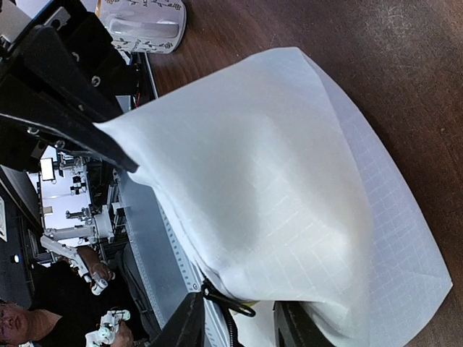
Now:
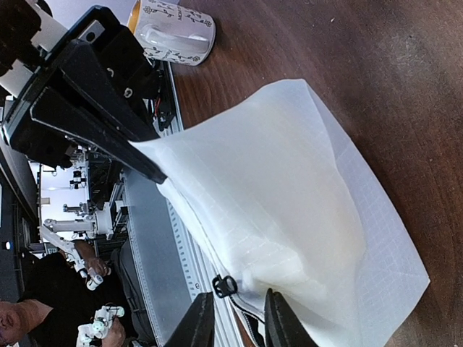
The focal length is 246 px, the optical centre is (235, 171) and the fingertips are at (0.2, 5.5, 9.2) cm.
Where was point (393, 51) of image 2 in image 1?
[381, 3]
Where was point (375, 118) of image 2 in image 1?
[369, 84]
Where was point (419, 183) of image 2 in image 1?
[430, 159]
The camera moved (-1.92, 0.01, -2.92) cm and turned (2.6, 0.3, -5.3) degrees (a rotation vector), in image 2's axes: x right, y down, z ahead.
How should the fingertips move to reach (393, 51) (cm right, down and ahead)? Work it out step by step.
In image 1: (381, 3)
Lens distortion: too large to triangulate
Depth: about 14.0 cm
Right of the camera: about 11.7 cm
Down from the camera: about -8.9 cm
Offset = (right, down, depth) - fingertips = (11.7, -8.9, 14.0) - (0.2, 5.5, 9.2) = (11.5, -14.4, 4.8) cm
Would the fingertips close on that exact spot? no
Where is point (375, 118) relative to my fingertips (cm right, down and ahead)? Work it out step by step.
In image 1: (369, 84)
Lens distortion: too large to triangulate
Depth: about 15.8 cm
Right of the camera: about 10.4 cm
Down from the camera: about -4.0 cm
Offset = (right, down, depth) - fingertips = (10.4, -4.0, 15.8) - (0.2, 5.5, 9.2) = (10.2, -9.5, 6.6) cm
Would the fingertips close on that exact spot? no
